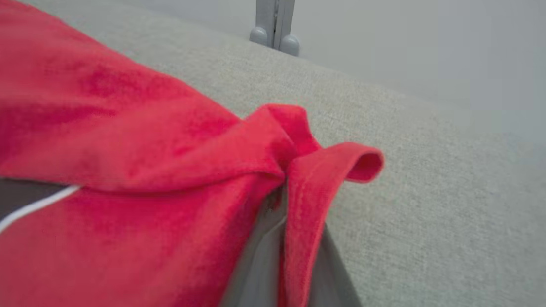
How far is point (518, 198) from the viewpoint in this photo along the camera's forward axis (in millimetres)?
164

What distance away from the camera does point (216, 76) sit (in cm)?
19.5

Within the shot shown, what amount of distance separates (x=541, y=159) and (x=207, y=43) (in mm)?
320

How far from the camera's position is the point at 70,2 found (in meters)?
0.25

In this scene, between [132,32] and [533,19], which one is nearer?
[132,32]

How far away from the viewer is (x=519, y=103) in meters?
0.45

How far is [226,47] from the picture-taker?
0.23 m

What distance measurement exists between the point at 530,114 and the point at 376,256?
0.59 meters

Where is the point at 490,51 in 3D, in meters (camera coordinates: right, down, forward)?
(0.380, -0.180, 0.407)

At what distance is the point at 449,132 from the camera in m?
0.20

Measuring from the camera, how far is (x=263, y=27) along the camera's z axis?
522mm

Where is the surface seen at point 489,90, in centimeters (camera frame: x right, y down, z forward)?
(42.2, -12.4, 45.4)

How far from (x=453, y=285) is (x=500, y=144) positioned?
0.507ft

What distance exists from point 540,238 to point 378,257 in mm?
123

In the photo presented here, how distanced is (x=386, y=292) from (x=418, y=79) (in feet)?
1.63

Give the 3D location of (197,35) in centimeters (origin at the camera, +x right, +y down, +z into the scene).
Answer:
(-7.3, -11.5, 24.1)

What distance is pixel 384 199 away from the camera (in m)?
0.14

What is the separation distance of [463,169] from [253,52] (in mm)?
204

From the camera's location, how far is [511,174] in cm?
17.9

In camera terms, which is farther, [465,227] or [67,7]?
[67,7]

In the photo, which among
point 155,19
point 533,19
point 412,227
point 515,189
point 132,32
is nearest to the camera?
point 412,227

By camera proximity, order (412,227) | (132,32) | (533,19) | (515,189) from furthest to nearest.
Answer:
(533,19) → (132,32) → (515,189) → (412,227)

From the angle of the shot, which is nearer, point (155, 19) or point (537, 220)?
point (537, 220)
